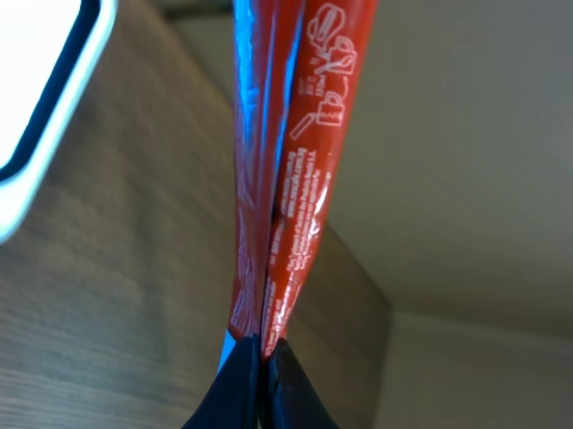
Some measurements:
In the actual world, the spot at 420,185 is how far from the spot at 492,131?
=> Between the spot at 420,185 and the spot at 492,131, the distance is 9.3 cm.
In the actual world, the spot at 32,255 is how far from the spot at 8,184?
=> Between the spot at 32,255 and the spot at 8,184, the distance is 8.3 cm.
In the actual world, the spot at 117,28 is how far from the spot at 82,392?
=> Between the spot at 117,28 and the spot at 82,392, the distance is 22.8 cm.
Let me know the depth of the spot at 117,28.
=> Seen from the camera, the spot at 117,28 lies at a depth of 23.9 cm.
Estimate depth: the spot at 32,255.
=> The spot at 32,255 appears at a camera distance of 19.9 cm.
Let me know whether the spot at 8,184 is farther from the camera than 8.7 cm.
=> yes
